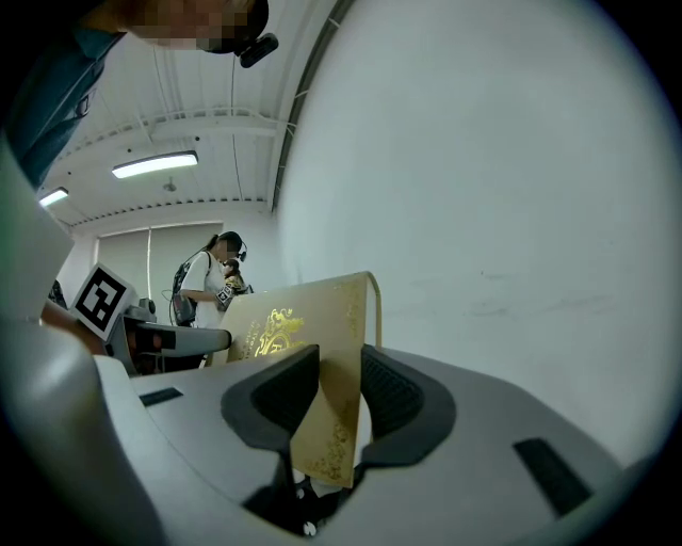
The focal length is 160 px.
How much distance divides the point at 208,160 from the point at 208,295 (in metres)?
2.045

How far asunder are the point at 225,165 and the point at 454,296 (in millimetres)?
2886

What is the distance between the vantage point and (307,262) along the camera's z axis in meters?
1.124

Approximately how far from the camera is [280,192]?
2.336 m

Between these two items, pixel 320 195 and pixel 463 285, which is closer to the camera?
pixel 463 285

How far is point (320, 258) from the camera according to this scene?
883 mm

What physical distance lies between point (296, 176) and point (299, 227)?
1.676 ft

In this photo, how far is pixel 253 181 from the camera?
7.598 feet

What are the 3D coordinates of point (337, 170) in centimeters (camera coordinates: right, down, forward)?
(-2.4, -43.9, 63.1)

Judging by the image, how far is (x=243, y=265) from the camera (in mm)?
2867

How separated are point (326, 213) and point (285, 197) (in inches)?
59.67

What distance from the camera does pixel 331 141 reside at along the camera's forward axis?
2.137 feet

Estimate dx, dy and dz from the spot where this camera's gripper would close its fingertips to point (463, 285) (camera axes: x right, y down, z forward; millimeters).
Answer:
(223, -28, 145)

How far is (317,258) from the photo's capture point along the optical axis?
0.923 metres

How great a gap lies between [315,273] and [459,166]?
855mm

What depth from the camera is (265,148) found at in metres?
1.692

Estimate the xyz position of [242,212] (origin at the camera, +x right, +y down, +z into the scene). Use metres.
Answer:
(-2.028, -1.190, 2.856)

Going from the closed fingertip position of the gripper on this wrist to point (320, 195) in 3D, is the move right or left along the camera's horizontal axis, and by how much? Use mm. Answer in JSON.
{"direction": "left", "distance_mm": 115}

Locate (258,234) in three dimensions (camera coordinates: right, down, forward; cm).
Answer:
(-170.4, -75.9, 300.4)

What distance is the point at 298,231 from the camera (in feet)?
4.278

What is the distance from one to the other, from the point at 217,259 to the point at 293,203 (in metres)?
0.841
